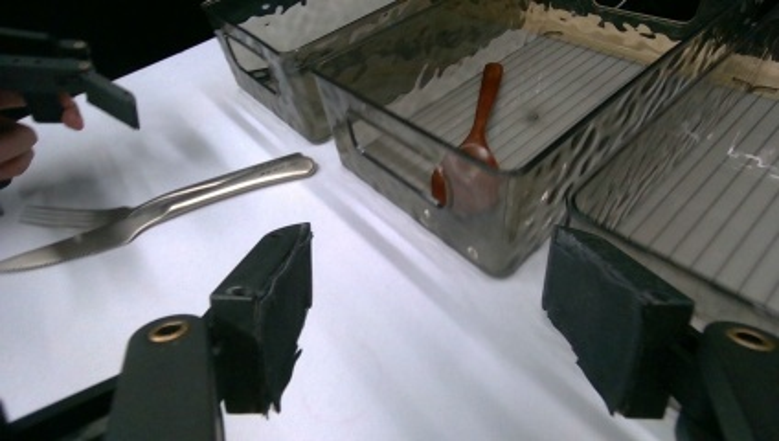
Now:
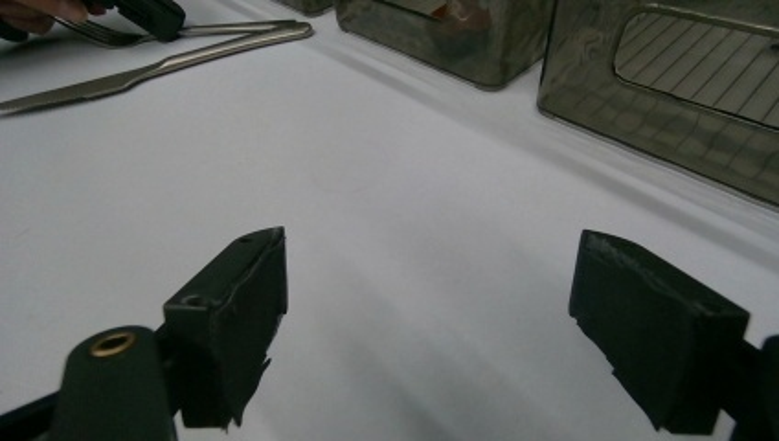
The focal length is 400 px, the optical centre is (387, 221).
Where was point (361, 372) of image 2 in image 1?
out of view
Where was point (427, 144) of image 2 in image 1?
[423, 355]
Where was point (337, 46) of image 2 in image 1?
[339, 191]
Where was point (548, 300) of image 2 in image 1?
out of view
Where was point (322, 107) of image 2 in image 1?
[318, 285]
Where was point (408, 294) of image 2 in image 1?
out of view
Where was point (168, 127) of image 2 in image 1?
[165, 299]
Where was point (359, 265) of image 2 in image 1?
out of view
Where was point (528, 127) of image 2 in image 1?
[534, 339]
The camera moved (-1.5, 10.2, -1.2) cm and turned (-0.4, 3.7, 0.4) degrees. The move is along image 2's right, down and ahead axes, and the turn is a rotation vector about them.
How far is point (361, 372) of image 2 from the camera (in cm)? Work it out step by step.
In image 1: out of view, so can't triangulate
Estimated depth ≈ 13.3 cm
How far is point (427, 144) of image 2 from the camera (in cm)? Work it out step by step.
In image 1: (423, 355)
Lens distortion: small
Without the rotation = (423, 355) rotated by (0.4, -3.7, -0.4) degrees = (398, 351)
Shift in y = 351 - 144 = 207 px
Pixels from centre = 351 - 221 = 130 px
Depth = (focal length * move down - pixels from centre * move ahead) / shift = (400 * 10.2 - 130 * (-1.2)) / 207 = (4080 - (-156)) / 207 = 4236 / 207 = 20.5 cm
